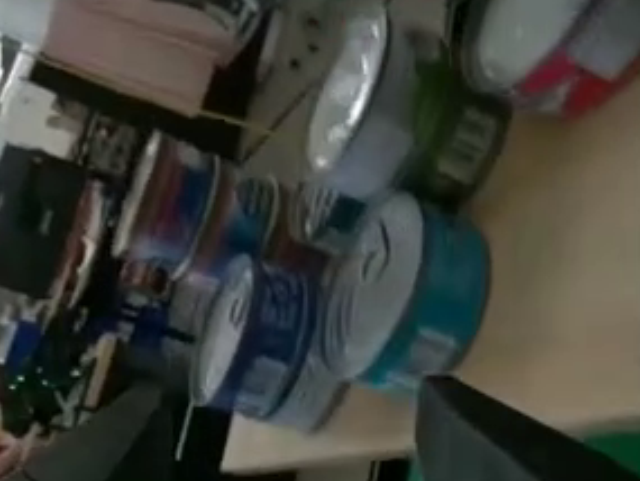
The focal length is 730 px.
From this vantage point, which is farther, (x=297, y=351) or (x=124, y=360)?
(x=124, y=360)

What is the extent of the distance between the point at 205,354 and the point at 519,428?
33.3 cm

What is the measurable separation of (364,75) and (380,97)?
0.060ft

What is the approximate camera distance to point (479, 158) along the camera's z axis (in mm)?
326

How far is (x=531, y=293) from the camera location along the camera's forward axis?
271mm

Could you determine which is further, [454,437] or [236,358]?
[236,358]

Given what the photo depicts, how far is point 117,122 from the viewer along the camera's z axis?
4.734m

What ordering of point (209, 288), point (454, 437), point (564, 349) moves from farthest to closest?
point (209, 288)
point (564, 349)
point (454, 437)

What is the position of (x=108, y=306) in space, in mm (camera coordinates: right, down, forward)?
(-993, 310, 3314)

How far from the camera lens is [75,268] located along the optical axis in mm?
3195

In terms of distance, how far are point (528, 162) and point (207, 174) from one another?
205 millimetres

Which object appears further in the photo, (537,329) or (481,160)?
(481,160)

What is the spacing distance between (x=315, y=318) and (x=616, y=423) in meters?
0.181

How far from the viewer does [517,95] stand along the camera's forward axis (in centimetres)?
27.7

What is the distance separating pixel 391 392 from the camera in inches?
12.11

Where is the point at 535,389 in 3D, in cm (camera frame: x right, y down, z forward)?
(7.0, 5.0, 24.9)

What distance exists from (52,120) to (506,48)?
4.711 metres

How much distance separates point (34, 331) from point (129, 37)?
2163mm

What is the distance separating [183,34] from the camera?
474.2 cm

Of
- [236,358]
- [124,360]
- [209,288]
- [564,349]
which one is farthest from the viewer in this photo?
[124,360]

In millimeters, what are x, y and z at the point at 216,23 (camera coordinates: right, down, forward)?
(-685, -1409, 4767)

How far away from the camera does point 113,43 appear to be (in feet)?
15.307

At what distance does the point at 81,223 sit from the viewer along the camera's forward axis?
10.531 ft
